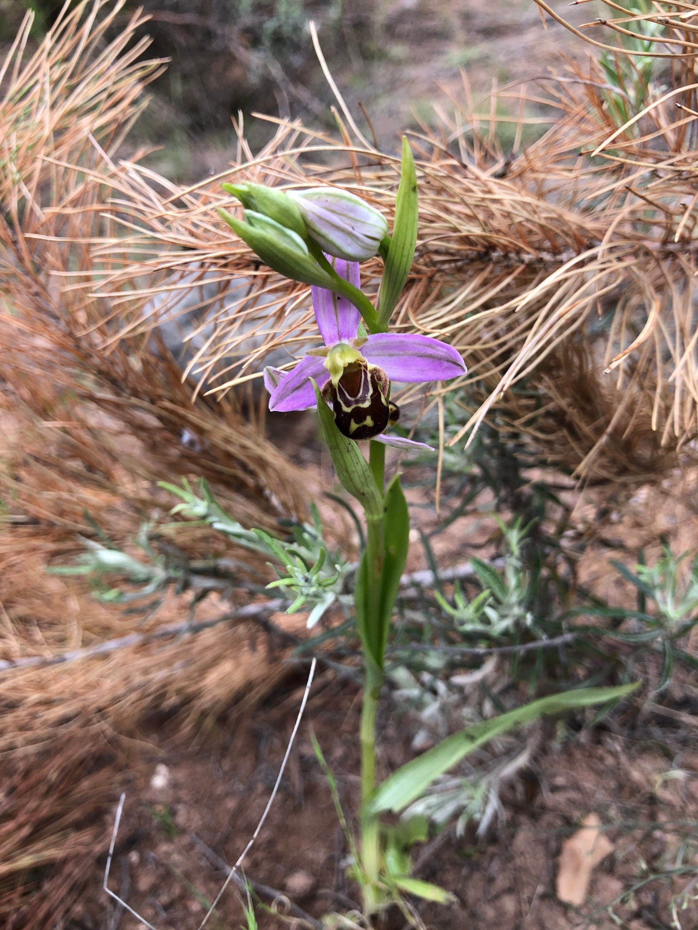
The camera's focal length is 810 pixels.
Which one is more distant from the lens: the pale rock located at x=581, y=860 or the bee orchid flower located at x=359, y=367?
Of the two, the pale rock located at x=581, y=860 and the bee orchid flower located at x=359, y=367, the farther is the pale rock.
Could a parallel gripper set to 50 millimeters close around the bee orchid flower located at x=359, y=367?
yes
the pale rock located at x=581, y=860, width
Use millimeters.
The width of the pale rock located at x=581, y=860 is 10 millimeters.
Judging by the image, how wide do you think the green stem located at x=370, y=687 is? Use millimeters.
The estimated width of the green stem located at x=370, y=687 is 3 millimeters.
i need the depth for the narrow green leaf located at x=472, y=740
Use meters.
Seen from the camera, the narrow green leaf located at x=472, y=740 lies at a depth of 0.180 meters.
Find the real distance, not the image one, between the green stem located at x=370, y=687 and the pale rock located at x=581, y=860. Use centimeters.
The pale rock located at x=581, y=860 lies at a distance from the green stem located at x=370, y=687 of about 8.2 centimeters.
